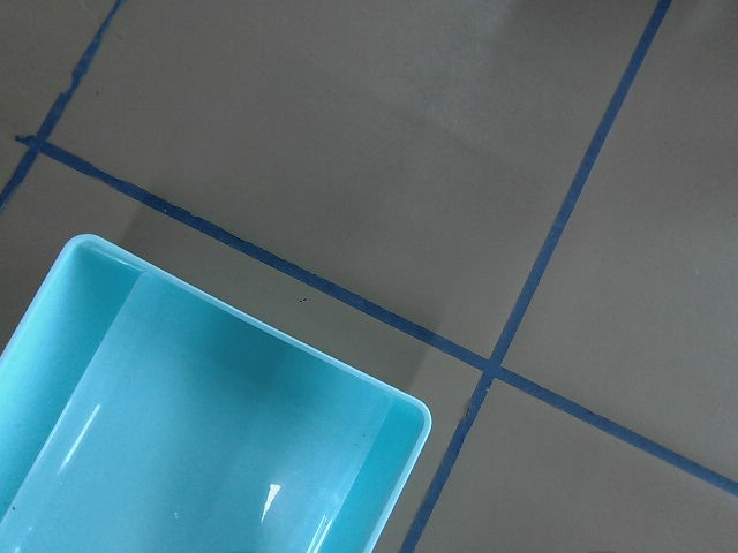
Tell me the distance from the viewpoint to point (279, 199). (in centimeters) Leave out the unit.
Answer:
43.4
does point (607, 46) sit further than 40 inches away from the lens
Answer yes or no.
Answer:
no
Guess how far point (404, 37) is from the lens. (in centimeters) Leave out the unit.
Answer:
45.4
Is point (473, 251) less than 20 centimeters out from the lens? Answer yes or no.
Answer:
no
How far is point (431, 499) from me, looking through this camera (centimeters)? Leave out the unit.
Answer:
42.1
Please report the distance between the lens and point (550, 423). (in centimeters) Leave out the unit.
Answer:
43.2
